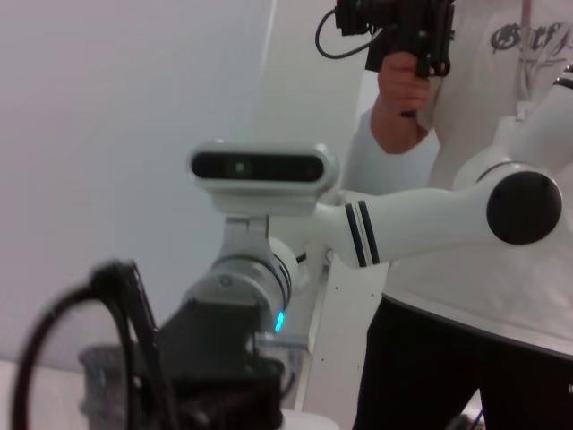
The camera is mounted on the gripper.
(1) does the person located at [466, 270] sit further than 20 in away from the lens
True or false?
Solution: True.
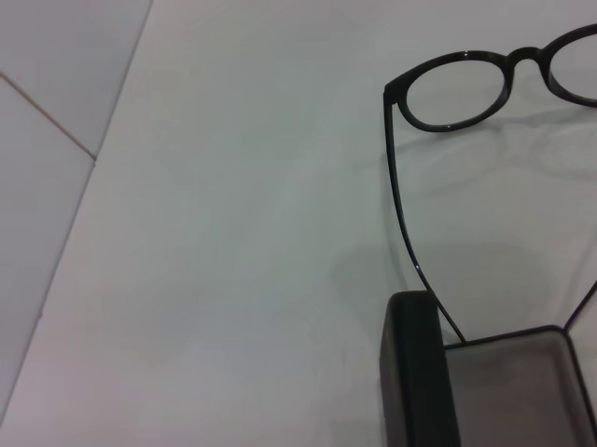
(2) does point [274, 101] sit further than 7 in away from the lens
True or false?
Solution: True.
